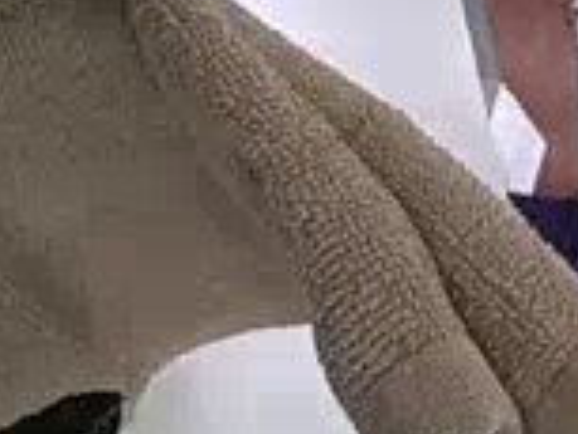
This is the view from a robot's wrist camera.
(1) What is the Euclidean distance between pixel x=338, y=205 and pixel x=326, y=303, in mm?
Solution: 18
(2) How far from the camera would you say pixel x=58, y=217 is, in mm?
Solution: 216
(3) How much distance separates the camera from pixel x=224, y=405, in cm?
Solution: 39.2
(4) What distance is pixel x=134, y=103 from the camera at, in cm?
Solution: 20.0
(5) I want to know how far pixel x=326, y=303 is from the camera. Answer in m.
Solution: 0.150
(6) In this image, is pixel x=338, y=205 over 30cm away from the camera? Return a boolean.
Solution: False
